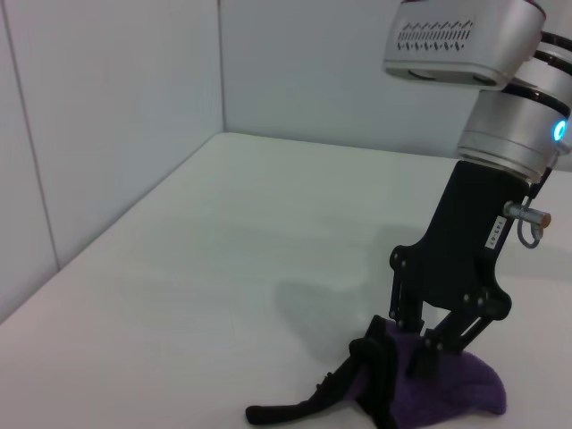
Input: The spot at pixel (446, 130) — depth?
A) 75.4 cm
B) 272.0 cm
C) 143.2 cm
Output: A
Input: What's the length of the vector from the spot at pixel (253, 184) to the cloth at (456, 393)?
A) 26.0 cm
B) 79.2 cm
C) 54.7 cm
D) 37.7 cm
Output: D
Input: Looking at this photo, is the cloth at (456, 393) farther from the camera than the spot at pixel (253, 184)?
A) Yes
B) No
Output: B
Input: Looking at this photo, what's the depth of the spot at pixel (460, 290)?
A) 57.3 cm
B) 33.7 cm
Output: B
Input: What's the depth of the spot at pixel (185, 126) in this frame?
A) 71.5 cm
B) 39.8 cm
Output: A
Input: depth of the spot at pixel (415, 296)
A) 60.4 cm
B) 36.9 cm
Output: B
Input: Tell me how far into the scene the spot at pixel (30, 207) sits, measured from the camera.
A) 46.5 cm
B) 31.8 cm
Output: A
